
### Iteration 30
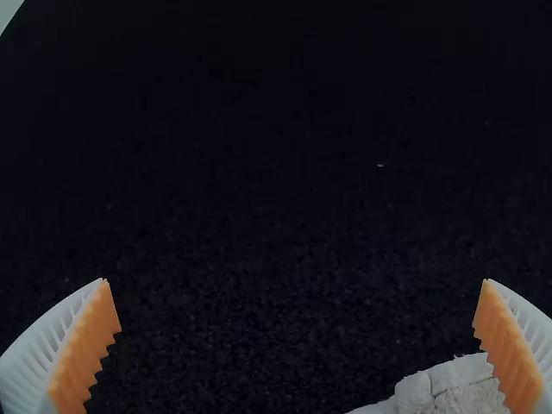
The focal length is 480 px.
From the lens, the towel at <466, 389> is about 5.1 inches away.
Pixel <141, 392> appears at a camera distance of 6.8 inches.

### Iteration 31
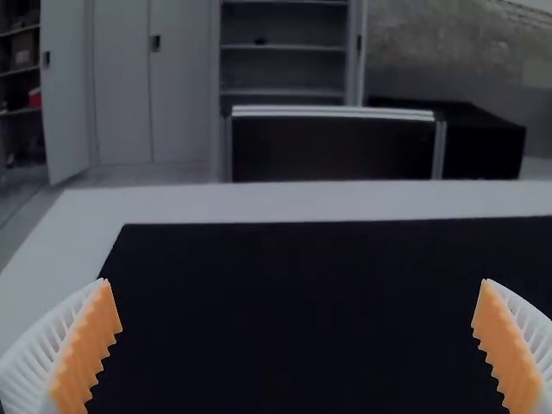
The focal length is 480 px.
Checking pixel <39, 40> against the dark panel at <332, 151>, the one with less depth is the dark panel at <332, 151>.
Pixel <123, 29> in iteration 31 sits 125.7 inches from the camera.
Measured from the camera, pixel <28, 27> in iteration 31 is 121.9 inches away.
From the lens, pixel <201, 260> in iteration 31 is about 28.5 inches away.
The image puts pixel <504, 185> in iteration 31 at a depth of 45.1 inches.
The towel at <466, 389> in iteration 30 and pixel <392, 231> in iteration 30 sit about 4.2 inches from each other.
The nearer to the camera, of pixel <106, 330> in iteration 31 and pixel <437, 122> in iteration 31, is pixel <106, 330> in iteration 31.
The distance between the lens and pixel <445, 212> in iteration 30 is 9.2 inches.
